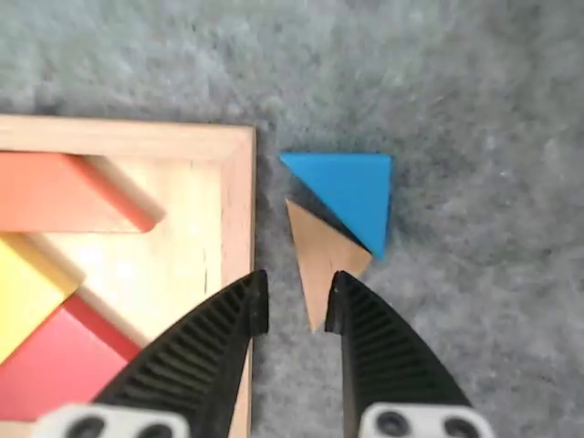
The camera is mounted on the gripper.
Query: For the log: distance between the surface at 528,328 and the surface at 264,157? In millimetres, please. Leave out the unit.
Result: 113
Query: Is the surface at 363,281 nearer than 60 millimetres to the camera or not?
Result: no
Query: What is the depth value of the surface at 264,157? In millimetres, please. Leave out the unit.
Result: 134
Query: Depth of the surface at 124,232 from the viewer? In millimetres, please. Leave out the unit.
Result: 132
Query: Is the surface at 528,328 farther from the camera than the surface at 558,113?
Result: yes
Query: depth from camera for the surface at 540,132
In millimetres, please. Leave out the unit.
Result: 130
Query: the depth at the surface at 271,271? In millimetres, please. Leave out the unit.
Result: 145
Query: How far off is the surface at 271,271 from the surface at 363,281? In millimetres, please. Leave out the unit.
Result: 33
